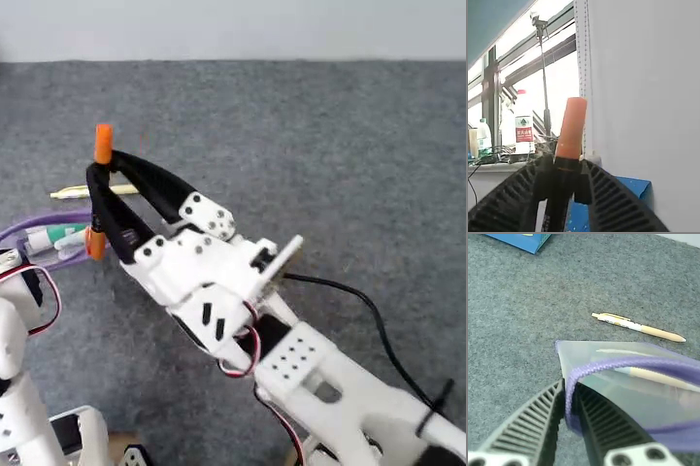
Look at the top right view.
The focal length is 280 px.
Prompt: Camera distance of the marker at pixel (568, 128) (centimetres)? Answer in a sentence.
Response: The marker at pixel (568, 128) appears at a camera distance of 11.9 centimetres.

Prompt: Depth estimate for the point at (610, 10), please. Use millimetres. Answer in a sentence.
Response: The estimated depth of the point at (610, 10) from the camera is 666 millimetres.

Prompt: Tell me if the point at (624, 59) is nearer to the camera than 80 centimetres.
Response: Yep

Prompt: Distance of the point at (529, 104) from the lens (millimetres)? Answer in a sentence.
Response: The range from the camera to the point at (529, 104) is 1017 millimetres.

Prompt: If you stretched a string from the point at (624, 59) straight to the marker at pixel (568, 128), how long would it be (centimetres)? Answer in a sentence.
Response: The Euclidean distance from the point at (624, 59) to the marker at pixel (568, 128) measures 52.4 centimetres.

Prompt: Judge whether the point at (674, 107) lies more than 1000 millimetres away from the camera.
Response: Nope

